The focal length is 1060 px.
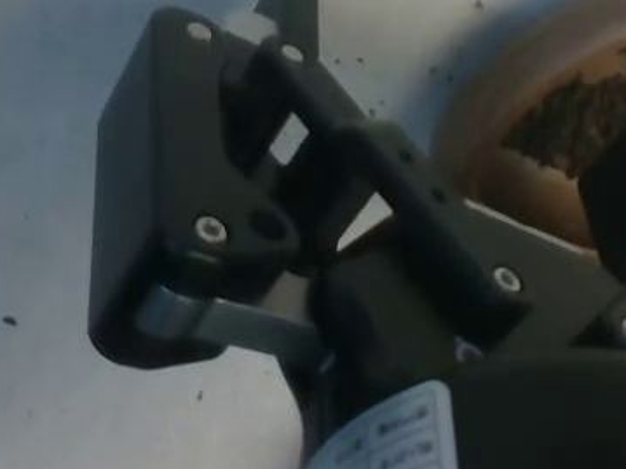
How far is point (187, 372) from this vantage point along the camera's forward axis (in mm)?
337

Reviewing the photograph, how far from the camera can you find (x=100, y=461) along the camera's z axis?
1.191 ft

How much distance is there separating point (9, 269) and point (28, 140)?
0.152 feet

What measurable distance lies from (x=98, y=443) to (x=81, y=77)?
0.480 ft

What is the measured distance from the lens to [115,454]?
36.1cm

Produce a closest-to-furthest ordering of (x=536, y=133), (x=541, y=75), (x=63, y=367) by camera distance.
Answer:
(x=541, y=75)
(x=536, y=133)
(x=63, y=367)

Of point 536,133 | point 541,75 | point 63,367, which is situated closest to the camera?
point 541,75

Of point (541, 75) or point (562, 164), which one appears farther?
point (562, 164)

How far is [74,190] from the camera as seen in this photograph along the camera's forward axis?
11.12 inches

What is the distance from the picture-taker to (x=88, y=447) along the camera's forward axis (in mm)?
357

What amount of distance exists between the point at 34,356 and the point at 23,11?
0.12 meters

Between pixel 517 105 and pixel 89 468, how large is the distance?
20.3 centimetres

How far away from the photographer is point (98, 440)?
1.164ft

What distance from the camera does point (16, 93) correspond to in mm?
260

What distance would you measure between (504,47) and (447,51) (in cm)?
1.4

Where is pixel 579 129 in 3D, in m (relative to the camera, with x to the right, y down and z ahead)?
(0.071, -0.028, 0.282)

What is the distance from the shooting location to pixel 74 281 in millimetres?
305

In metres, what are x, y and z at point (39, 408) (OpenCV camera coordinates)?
(-0.087, 0.055, 0.340)

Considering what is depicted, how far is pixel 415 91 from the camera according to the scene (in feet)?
0.90

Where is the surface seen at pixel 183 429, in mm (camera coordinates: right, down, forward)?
(-43, 65, 357)

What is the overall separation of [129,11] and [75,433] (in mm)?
160

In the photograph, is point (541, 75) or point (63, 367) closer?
point (541, 75)

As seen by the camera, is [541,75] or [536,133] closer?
[541,75]
